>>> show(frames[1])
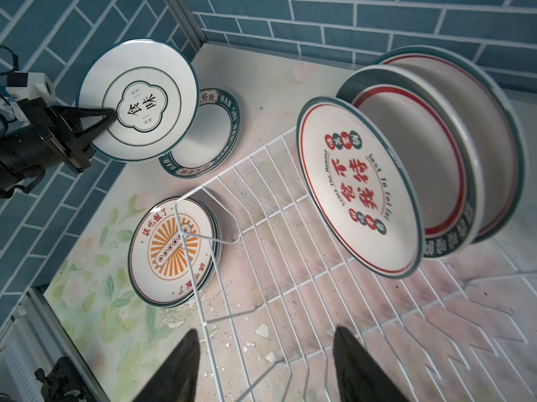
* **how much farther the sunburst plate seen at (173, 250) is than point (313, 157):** 0.079 m
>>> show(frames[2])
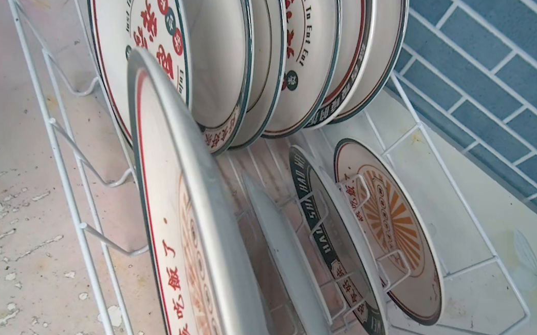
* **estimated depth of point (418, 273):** 0.305 m
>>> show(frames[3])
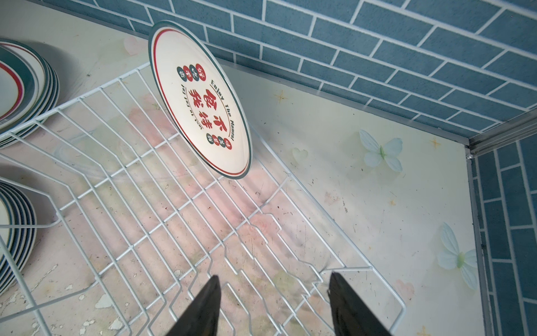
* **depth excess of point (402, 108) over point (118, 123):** 0.103 m
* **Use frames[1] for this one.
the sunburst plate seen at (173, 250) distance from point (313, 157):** 0.284 m
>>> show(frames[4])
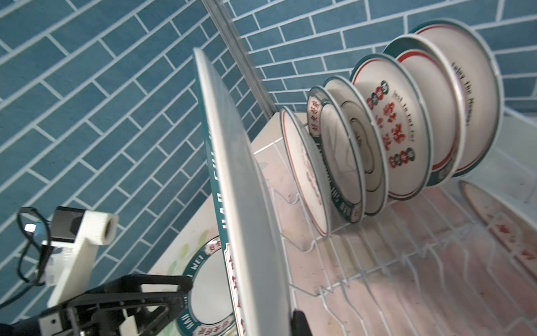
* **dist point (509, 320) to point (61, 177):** 0.728 m
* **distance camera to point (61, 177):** 0.482 m
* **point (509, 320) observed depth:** 0.220 m
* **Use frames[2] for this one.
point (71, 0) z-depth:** 0.477 m
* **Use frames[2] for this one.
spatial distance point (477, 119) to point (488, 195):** 0.107 m
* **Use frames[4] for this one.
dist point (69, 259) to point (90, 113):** 0.391 m
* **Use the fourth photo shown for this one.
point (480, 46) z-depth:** 0.240 m
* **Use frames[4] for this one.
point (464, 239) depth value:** 0.289 m
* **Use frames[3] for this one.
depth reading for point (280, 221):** 0.343 m
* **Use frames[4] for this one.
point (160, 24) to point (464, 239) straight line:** 0.701 m
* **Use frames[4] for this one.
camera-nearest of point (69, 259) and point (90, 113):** Point (69, 259)
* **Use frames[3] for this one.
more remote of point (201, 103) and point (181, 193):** Point (181, 193)
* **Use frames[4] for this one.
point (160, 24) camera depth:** 0.574 m
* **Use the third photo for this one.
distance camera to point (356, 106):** 0.458 m
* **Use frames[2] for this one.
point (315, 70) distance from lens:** 0.347 m
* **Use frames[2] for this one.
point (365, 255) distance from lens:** 0.233 m
